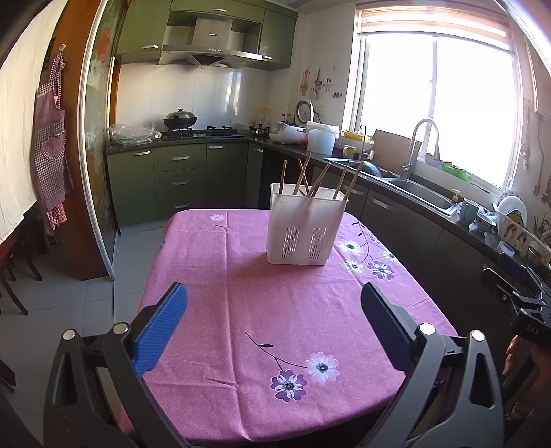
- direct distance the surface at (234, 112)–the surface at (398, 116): 5.6 feet.
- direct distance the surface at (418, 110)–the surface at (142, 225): 8.1 feet.
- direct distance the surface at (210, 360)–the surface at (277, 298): 0.5 feet.
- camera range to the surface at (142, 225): 5.5 feet.
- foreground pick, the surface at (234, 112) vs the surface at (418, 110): The surface at (418, 110).
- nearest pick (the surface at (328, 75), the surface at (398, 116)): The surface at (398, 116).
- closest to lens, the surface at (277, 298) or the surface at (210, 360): The surface at (210, 360).
